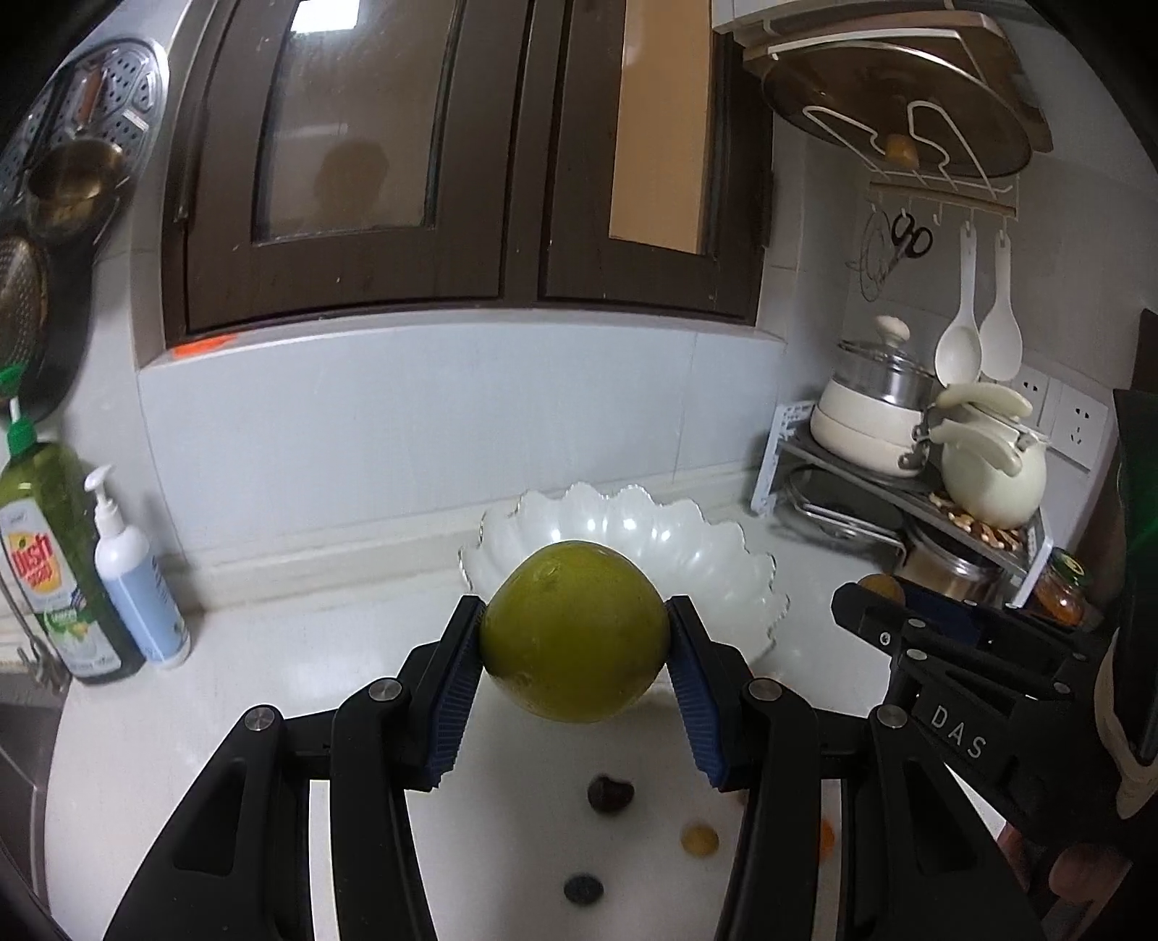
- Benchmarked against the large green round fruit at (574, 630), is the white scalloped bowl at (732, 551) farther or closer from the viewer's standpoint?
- Farther.
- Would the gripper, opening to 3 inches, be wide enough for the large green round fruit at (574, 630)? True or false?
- True.
